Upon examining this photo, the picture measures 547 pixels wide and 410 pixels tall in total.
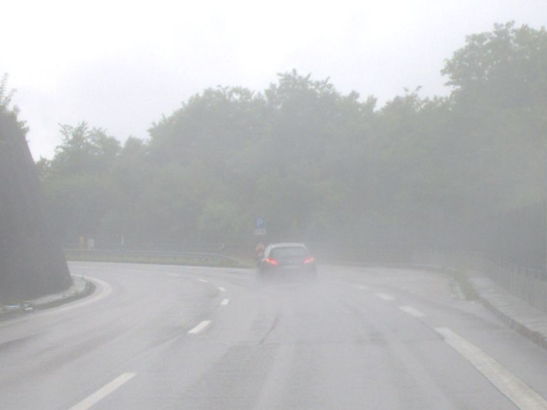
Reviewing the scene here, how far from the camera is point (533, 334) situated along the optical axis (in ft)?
126

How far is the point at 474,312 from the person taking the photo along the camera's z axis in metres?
38.6

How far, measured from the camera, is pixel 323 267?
70958 mm

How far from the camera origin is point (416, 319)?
3873 centimetres

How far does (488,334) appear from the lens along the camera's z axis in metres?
38.6

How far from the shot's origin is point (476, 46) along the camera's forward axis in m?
38.6

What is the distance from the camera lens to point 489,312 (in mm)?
38633

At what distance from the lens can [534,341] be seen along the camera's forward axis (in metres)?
38.5
